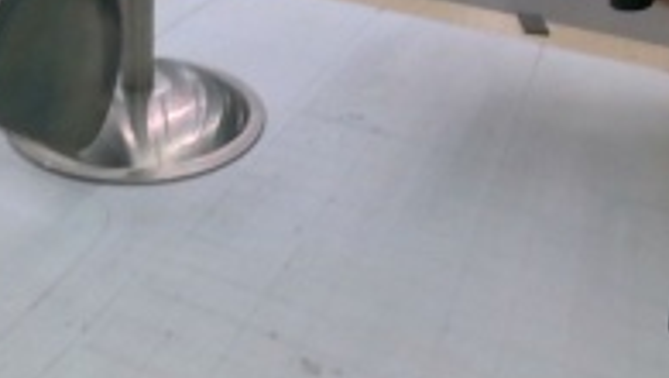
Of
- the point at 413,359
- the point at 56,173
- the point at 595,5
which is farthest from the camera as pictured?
the point at 595,5

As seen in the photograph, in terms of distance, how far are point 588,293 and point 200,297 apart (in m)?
0.170

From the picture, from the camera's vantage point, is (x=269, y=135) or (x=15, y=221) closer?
(x=15, y=221)

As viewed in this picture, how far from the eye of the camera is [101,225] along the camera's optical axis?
34.0cm

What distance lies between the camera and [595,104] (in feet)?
1.667

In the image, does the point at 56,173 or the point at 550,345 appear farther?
the point at 56,173

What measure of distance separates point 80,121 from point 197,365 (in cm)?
12.1

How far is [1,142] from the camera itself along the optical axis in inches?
15.11

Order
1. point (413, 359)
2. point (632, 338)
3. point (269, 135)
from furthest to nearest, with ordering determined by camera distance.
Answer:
point (269, 135) → point (632, 338) → point (413, 359)

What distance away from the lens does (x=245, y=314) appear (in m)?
0.305

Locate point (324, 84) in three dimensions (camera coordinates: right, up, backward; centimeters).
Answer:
(-0.8, 6.9, -48.7)

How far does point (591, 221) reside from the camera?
393mm

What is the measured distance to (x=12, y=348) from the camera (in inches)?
10.73

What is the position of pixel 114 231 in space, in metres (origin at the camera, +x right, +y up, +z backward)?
(-0.102, -0.020, -0.336)

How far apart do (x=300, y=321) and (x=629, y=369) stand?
0.425ft

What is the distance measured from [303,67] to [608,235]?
221 mm

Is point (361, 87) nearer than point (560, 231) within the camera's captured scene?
No

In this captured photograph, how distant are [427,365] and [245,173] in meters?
0.146

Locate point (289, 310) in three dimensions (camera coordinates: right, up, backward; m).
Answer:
(-0.019, -0.050, -0.310)

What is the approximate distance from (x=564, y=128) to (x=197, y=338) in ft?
0.929

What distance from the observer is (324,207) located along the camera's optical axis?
0.372 metres

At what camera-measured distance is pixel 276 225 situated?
35.6 cm

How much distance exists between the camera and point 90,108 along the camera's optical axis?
1.054 feet
